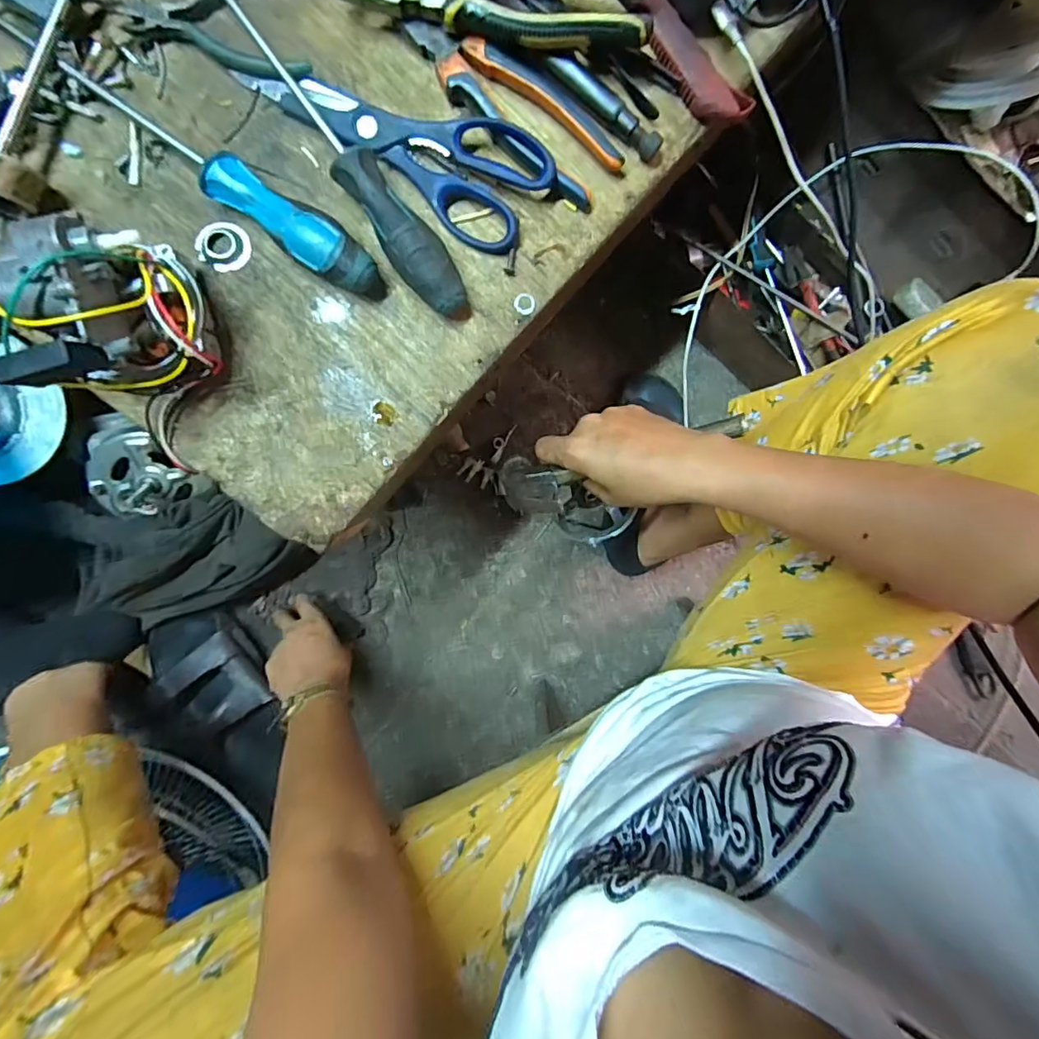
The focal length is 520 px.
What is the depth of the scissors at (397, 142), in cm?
34.2
